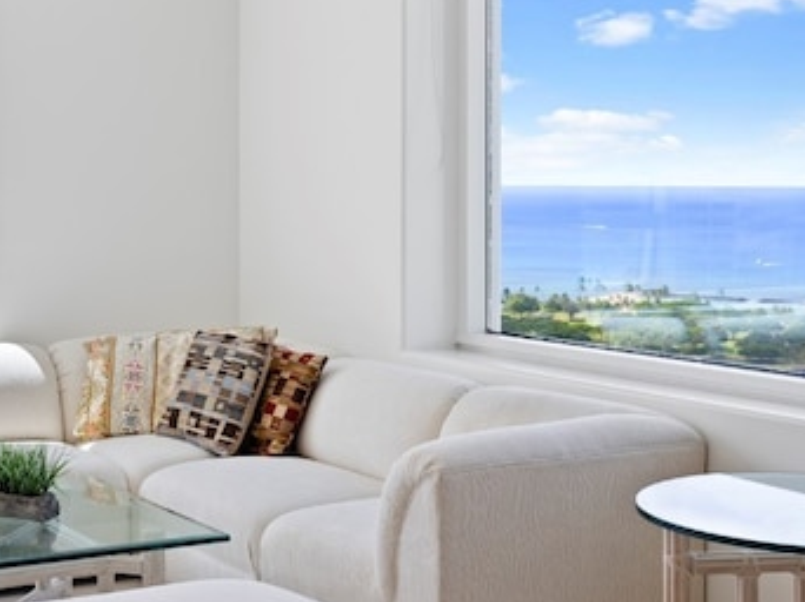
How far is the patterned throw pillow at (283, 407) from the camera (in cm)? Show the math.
Edges: (301, 351), (266, 455)
Actual span: about 37.4 cm
Span in pixels = sqrt((301 - 266)^2 + (455 - 351)^2) = 110 px
Focal length: about 1540 px
Distance from the camera = focal length * actual span / span in pixels = 1540 * 37.4 / 110 = 523.6 cm
